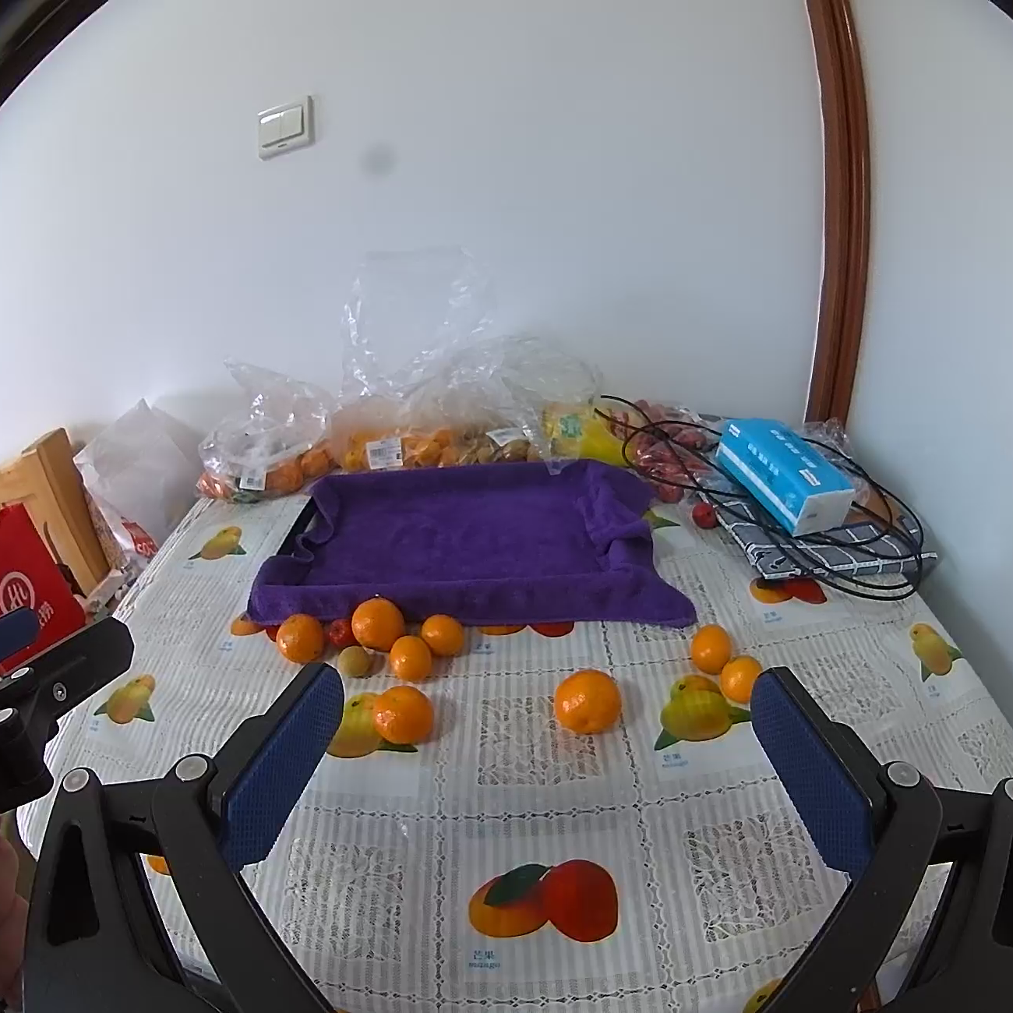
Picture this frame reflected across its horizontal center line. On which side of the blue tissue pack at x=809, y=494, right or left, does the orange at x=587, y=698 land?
Left.
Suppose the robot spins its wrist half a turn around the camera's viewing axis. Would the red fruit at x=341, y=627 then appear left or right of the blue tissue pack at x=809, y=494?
Right.
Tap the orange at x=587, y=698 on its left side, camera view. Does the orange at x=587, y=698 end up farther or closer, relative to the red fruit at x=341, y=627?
Farther.
